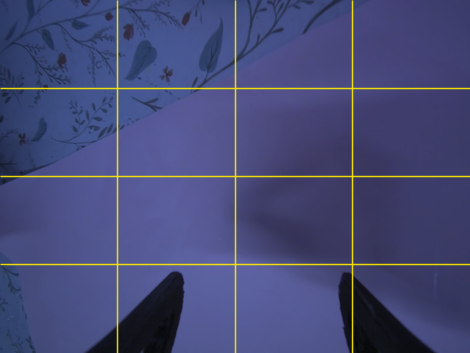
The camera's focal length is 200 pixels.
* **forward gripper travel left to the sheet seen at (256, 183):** 4.9 centimetres
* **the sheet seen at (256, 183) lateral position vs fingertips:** 0.2 centimetres left
